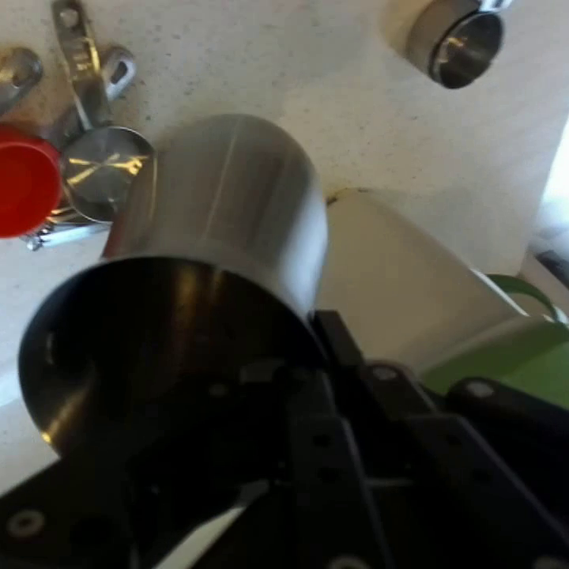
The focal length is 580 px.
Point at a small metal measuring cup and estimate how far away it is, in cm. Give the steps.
Location: (457, 32)
Edge pixels: (407, 44), (501, 44)
Size in pixels = 501 - 407 = 94 px
Actual size: about 6.2 cm
Distance from the camera = focal length * actual size / size in pixels = 580 * 6.2 / 94 = 38.3 cm
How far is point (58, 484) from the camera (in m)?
0.09
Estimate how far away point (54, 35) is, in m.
0.31
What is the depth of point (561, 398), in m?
0.39
